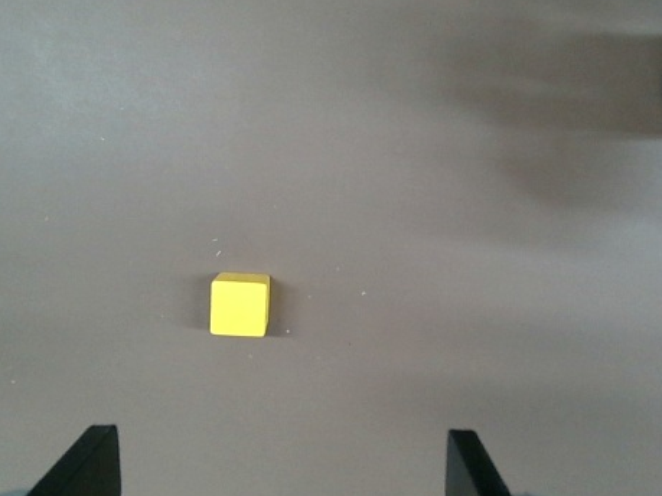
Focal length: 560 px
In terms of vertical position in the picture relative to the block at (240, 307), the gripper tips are further down.
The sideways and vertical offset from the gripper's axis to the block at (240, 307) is 0.060 meters to the left and 0.037 meters down.
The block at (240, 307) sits 0.331 meters from the gripper's fingertips.
